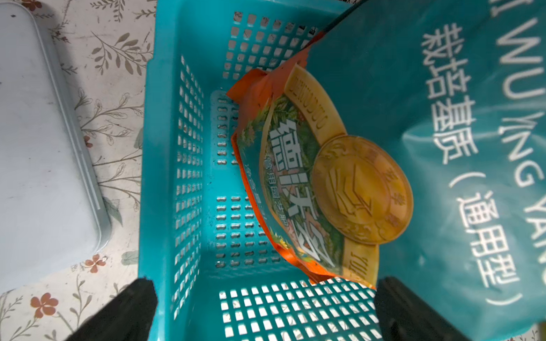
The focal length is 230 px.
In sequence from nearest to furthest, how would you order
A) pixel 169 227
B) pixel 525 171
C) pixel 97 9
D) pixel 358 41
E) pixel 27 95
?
pixel 525 171 → pixel 358 41 → pixel 169 227 → pixel 27 95 → pixel 97 9

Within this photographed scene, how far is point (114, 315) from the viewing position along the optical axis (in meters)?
0.07

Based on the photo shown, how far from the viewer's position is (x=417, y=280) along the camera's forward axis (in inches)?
4.28

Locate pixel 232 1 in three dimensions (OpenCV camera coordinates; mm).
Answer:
(-29, -111, 157)

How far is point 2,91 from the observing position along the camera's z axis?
165 mm

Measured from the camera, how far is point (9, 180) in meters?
0.17

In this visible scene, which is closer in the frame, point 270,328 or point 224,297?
point 270,328

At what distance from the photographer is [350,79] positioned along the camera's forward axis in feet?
0.38

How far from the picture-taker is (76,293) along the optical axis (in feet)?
0.68

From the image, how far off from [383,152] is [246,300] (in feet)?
0.61

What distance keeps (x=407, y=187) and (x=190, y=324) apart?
0.17 m

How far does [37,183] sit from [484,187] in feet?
0.89

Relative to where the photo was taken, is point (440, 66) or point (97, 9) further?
point (97, 9)

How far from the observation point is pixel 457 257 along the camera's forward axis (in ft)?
0.32

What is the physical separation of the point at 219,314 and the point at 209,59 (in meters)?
0.21

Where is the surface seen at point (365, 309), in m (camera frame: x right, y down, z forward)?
(0.085, 0.120, 0.232)

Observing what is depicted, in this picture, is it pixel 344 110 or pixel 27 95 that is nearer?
pixel 344 110

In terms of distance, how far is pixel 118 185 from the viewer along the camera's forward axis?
0.22 metres

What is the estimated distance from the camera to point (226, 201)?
0.25 m

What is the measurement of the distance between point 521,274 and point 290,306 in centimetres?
17.0

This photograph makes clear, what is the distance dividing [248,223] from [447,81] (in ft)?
0.69

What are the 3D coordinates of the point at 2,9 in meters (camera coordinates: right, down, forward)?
(-0.212, -0.118, 0.166)

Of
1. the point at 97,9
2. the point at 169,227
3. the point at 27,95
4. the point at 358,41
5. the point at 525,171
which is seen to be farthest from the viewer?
the point at 97,9
